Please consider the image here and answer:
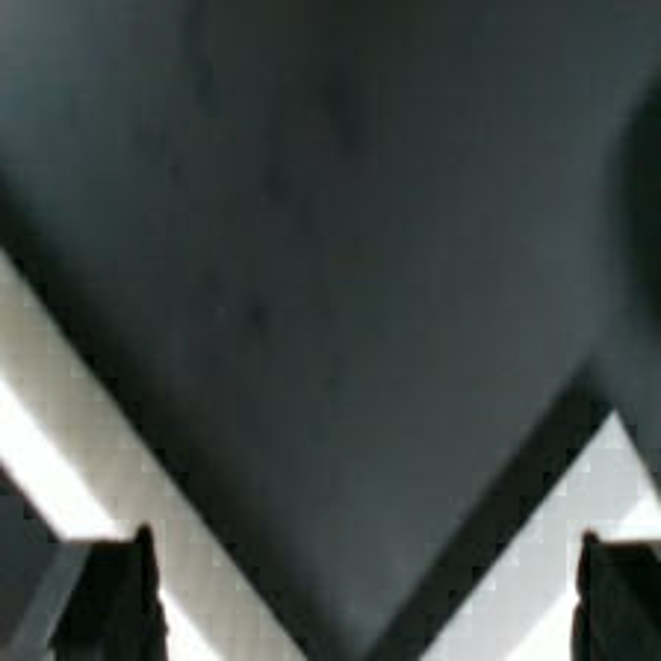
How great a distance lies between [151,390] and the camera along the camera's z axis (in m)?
0.21

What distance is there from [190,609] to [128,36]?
133mm

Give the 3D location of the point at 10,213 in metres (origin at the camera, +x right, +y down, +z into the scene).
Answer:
(-0.138, -0.027, 0.198)

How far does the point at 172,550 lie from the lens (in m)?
0.21

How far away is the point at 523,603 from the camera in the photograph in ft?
0.63

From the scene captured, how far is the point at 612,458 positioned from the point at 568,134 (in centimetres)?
7.4

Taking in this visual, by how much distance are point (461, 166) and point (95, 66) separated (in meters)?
0.14

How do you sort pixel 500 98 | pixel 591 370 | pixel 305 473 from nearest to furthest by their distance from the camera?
1. pixel 500 98
2. pixel 591 370
3. pixel 305 473

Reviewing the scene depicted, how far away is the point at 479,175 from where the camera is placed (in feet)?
0.57

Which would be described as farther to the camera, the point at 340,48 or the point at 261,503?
the point at 261,503

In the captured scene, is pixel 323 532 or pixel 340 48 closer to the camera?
pixel 340 48

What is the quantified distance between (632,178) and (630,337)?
0.04 m

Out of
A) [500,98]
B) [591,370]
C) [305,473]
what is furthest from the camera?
[305,473]

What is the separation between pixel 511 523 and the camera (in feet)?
0.68

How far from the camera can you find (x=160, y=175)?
18.7 centimetres

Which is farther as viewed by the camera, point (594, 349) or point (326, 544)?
point (326, 544)

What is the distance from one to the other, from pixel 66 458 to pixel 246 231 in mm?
90

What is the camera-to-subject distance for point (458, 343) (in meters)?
0.19

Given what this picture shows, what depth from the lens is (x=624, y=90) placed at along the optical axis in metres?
0.16

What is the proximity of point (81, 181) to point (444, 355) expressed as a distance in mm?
154

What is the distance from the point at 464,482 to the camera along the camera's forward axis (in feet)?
0.68

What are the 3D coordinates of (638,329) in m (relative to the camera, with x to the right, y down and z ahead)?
(0.118, 0.001, 0.182)

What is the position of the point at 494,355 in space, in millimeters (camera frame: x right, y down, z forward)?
(65, 7, 191)
